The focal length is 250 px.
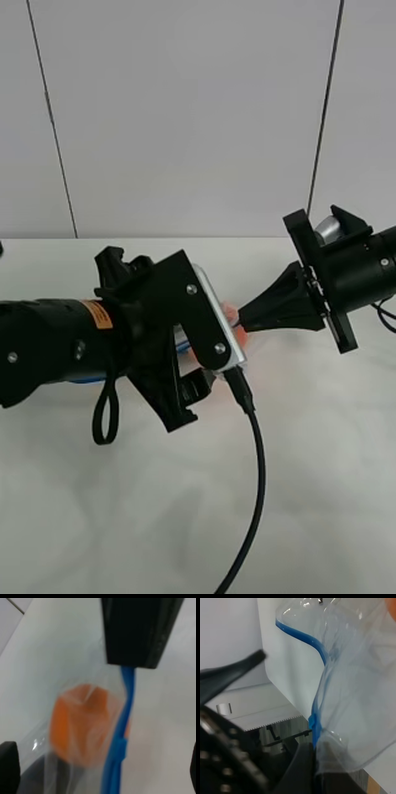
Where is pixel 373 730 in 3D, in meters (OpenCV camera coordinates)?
(0.109, 0.049, 0.356)

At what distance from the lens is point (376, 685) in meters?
0.332

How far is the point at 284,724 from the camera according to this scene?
9.558 feet

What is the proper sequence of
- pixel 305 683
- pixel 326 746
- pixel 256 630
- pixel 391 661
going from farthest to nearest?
pixel 256 630
pixel 305 683
pixel 391 661
pixel 326 746

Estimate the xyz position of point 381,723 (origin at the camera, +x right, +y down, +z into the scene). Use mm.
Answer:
(115, 38, 339)

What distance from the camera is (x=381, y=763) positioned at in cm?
35.0

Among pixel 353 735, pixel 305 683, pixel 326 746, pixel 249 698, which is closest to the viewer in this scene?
pixel 326 746

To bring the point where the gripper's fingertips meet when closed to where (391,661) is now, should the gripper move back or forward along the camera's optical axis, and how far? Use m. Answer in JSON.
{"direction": "forward", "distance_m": 0.179}

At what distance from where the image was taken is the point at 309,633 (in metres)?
0.464

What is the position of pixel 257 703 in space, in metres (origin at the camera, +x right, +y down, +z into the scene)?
(-0.232, 0.041, 1.419)

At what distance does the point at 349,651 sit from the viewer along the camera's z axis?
369 millimetres

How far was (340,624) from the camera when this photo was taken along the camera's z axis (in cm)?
38.0

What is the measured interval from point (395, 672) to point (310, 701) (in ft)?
0.850

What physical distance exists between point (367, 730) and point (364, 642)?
12.9cm

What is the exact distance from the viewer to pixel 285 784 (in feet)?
0.267

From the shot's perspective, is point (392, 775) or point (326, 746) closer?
point (326, 746)

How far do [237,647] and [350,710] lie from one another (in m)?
0.536

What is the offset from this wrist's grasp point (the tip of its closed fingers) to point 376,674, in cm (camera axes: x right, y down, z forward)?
(9.7, -5.9, 20.8)

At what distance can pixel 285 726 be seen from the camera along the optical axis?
2.896 meters

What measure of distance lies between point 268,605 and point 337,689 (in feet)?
1.176

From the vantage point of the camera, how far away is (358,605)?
327 mm

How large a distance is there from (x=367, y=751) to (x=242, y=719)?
1158 millimetres

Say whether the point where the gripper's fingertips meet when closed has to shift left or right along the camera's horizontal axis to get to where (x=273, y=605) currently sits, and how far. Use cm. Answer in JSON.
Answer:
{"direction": "left", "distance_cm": 6.8}

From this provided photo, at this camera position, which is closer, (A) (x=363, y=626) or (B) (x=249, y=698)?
(A) (x=363, y=626)

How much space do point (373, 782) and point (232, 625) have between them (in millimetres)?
607

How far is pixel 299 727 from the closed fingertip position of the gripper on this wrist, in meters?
2.309
